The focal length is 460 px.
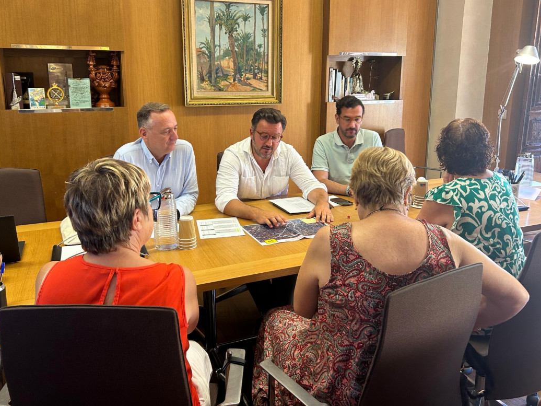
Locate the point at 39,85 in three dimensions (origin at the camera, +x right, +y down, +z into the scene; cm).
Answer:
(-180, -91, 358)

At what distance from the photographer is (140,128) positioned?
9.09 feet

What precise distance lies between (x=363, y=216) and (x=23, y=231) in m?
1.72

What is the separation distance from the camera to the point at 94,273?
3.84 feet

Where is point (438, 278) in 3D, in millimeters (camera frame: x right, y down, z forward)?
(418, 187, 1145)

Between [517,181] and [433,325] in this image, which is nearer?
[433,325]

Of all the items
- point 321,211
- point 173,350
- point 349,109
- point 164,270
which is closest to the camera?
point 173,350

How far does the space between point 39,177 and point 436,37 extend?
4141 mm

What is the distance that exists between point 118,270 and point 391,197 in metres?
0.79

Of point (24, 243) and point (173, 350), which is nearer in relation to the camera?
point (173, 350)

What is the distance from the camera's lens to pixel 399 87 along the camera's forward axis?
4749 mm

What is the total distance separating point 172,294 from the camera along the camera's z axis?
119 centimetres

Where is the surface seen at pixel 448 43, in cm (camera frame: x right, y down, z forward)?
(183, -164, 473)

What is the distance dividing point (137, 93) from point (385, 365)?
10.8 feet

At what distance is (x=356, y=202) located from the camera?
1.43 m

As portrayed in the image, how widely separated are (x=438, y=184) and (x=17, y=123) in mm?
3036

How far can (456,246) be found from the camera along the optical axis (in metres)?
1.35

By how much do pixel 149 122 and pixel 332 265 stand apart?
1.77 meters

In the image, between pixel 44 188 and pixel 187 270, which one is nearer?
pixel 187 270

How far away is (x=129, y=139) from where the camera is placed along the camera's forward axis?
3.72m

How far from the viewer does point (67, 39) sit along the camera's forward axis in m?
3.32

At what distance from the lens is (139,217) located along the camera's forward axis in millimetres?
1259

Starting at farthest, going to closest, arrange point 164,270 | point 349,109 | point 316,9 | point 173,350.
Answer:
1. point 316,9
2. point 349,109
3. point 164,270
4. point 173,350
